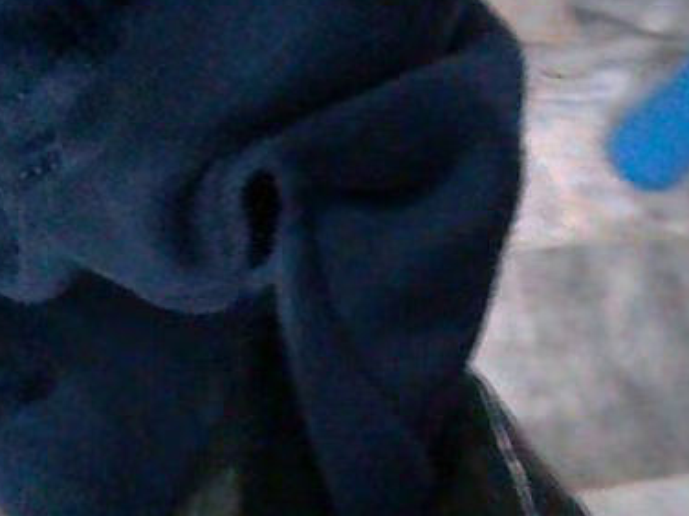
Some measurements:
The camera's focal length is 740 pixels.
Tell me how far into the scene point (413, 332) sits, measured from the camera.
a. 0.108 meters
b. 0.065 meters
b
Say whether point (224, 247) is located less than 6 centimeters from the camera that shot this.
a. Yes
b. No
b
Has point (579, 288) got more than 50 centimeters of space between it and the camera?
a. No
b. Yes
b
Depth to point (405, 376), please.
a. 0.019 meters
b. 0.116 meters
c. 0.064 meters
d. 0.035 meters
c
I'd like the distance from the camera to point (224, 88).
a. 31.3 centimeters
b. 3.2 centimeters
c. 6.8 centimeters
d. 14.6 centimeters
c
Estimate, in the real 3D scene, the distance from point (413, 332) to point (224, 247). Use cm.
2.0 centimeters
